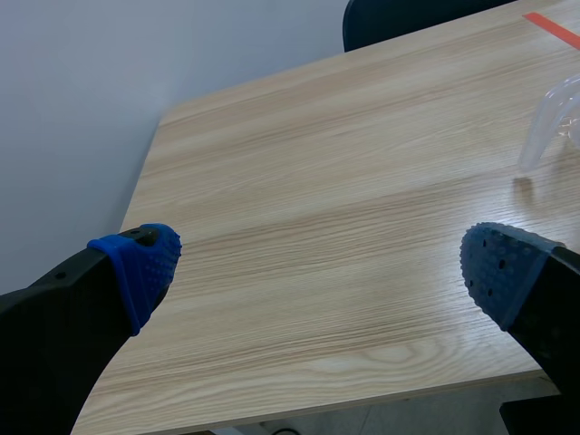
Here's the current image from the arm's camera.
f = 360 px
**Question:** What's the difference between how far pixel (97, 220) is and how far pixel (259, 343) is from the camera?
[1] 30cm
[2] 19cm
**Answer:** 1

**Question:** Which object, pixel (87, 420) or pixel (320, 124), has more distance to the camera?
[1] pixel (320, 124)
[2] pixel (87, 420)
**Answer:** 1

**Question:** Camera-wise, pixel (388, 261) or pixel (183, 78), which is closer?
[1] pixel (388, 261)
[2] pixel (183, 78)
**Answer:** 1

